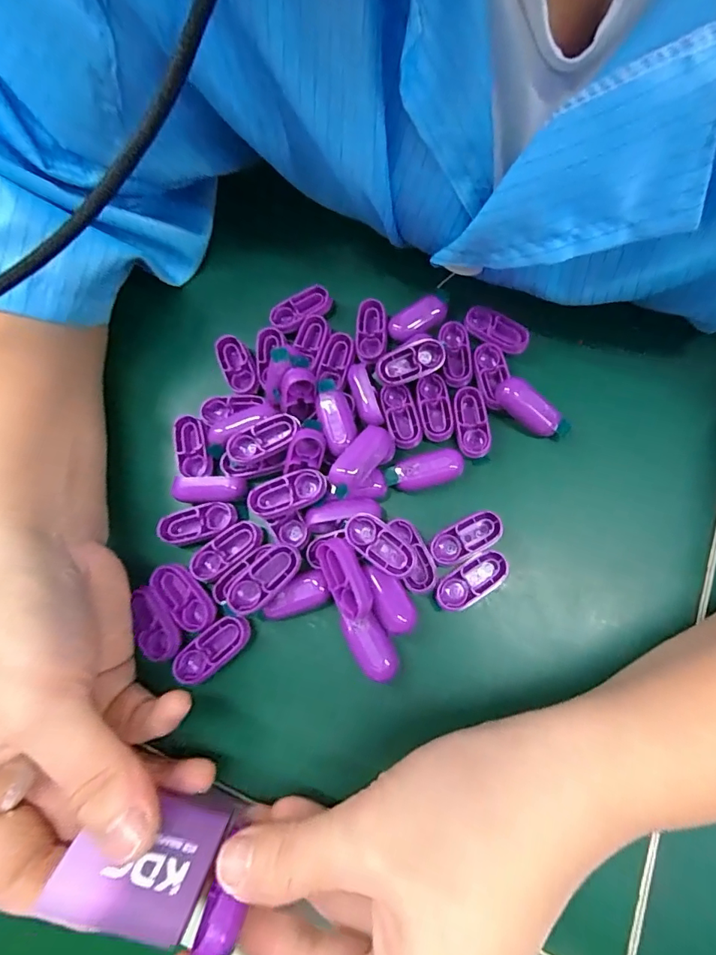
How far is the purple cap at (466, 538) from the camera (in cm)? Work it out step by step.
Endpoints: (432, 556), (501, 520)
Real span: about 3.4 cm
Span in the image = sqrt((501 - 432)^2 + (556 - 520)^2) = 78 px
Focal length: about 460 px
Depth = focal length * real span / span in the image = 460 * 3.4 / 78 = 20.1 cm
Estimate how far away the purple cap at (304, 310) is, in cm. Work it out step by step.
Endpoints: (270, 325), (329, 294)
Real span: about 3.5 cm
Span in the image = sqrt((329 - 270)^2 + (325 - 294)^2) = 67 px
Depth = focal length * real span / span in the image = 460 * 3.5 / 67 = 24.0 cm
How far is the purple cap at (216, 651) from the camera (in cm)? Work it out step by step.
Endpoints: (175, 680), (248, 620)
Real span: about 4.0 cm
Span in the image = sqrt((248 - 175)^2 + (680 - 620)^2) = 94 px
Depth = focal length * real span / span in the image = 460 * 4.0 / 94 = 19.6 cm
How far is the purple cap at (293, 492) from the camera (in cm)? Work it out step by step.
Endpoints: (248, 509), (327, 479)
Real span: about 3.8 cm
Span in the image = sqrt((327 - 248)^2 + (509 - 479)^2) = 85 px
Depth = focal length * real span / span in the image = 460 * 3.8 / 85 = 20.6 cm
